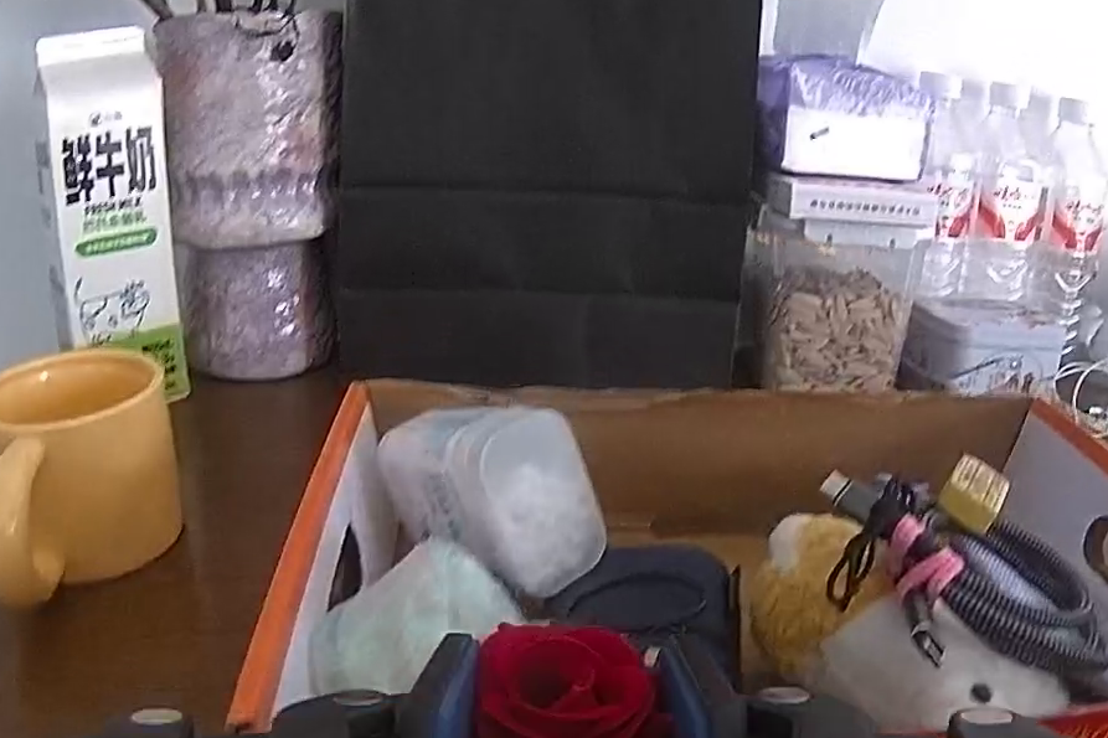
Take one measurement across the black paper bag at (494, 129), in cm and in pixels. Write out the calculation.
Physical size ≈ 25.0 cm
Opposite edges: (340, 122), (755, 143)
Size in the image = √((755 − 340)² + (143 − 122)²) = 416 px
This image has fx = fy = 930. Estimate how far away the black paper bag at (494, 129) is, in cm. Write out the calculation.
Depth = focal length × physical size / size in the image = 930 × 25.0 / 416 = 55.9 cm
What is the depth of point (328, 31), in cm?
51.7
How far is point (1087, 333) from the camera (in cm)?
68.2
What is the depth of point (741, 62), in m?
0.51
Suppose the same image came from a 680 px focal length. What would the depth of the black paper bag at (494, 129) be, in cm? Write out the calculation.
Depth = focal length × physical size / size in the image = 680 × 25.0 / 416 = 40.9 cm
